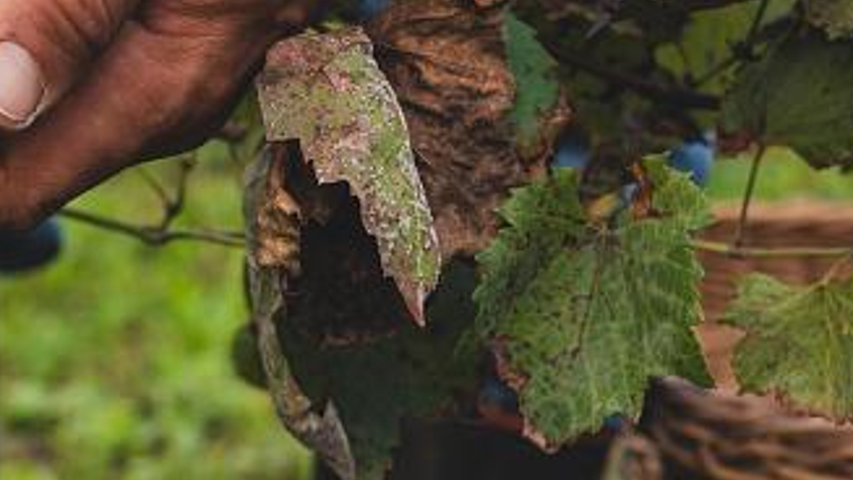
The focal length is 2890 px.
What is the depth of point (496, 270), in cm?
72.6
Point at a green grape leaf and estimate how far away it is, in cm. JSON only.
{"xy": [356, 147], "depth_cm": 69.0}
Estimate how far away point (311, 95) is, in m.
0.698
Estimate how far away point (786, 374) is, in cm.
76.5
